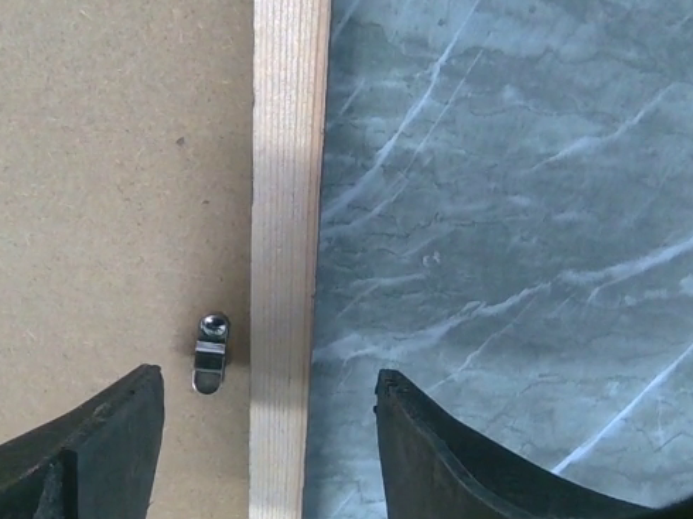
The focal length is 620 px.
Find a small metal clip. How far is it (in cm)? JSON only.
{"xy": [215, 323], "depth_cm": 16.4}
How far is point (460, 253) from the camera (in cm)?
15.6
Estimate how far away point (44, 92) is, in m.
0.14
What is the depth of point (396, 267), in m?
0.16
